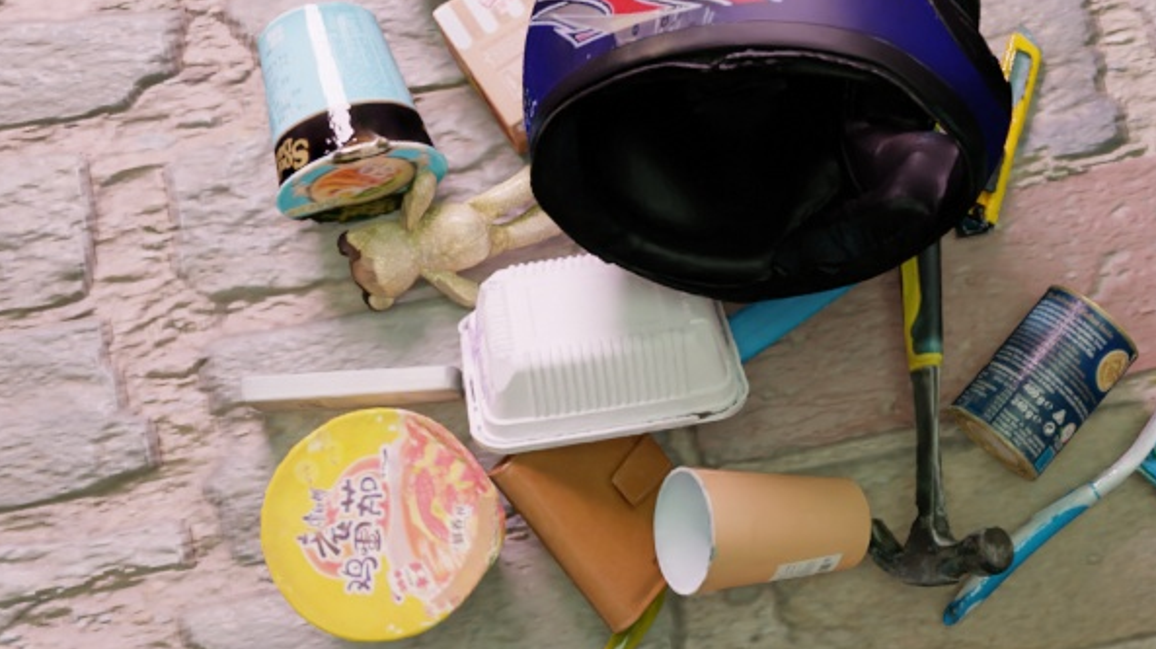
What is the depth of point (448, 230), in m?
1.148
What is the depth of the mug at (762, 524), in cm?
112.9
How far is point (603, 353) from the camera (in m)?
1.099
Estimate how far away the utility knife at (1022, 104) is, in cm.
123.7
